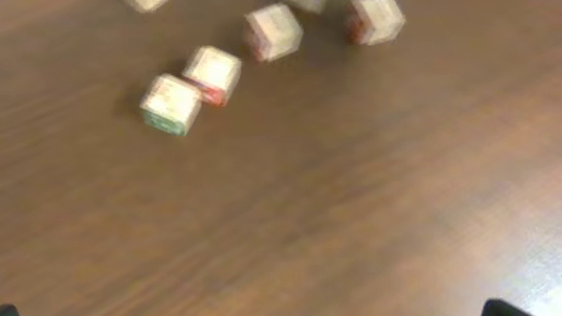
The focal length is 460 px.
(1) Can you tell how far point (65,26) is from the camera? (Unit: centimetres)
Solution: 38.4
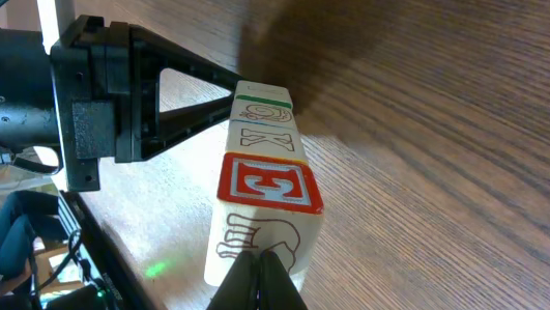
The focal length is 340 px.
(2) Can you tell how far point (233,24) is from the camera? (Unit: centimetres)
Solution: 21.6
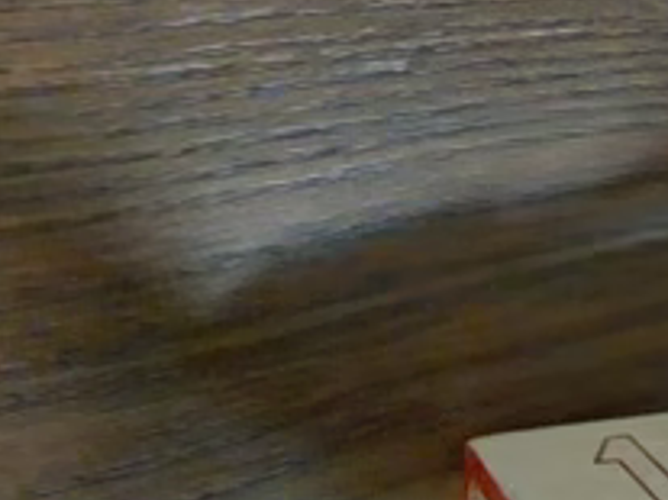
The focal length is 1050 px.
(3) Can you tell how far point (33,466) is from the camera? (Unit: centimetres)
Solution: 9.2
